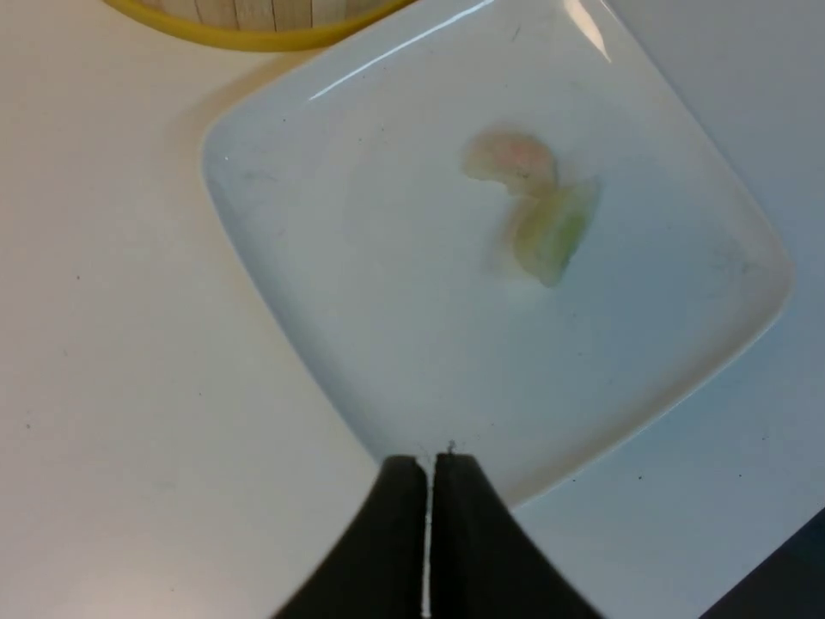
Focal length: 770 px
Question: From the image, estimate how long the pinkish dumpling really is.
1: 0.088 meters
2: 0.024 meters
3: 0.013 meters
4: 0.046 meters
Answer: 4

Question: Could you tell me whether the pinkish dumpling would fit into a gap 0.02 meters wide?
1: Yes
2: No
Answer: 2

